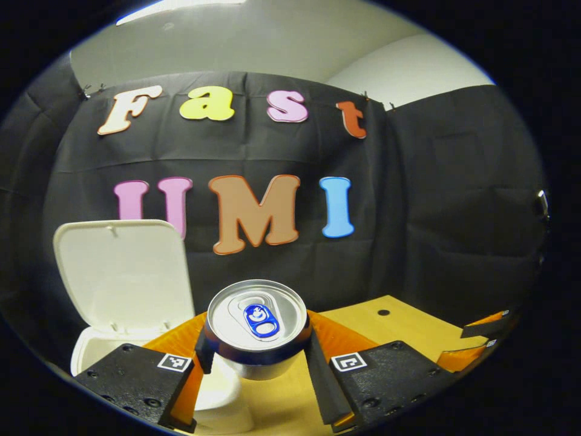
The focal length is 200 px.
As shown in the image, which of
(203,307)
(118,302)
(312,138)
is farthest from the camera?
(312,138)

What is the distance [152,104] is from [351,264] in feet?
3.685

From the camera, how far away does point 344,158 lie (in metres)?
0.777

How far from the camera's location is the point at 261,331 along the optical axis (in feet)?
0.307

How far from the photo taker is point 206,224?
591mm

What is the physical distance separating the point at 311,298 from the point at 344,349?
0.747 m

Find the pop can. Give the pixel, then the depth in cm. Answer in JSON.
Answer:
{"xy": [258, 321], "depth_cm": 10.0}

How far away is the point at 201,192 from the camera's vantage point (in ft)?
1.905

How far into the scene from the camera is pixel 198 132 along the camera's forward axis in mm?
572

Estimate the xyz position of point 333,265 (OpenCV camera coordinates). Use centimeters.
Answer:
(18.0, 22.0, 75.6)

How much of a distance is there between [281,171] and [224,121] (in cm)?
31.1

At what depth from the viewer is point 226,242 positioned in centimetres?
61.9

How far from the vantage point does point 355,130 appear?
0.793 meters

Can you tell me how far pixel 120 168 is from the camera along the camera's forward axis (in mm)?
455

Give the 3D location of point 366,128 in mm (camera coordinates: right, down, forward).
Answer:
(397, -501, 808)

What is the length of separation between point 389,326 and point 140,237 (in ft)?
2.645

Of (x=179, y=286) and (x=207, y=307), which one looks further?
(x=207, y=307)

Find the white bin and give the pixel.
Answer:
(92, 351)

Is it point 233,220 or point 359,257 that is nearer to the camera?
point 233,220
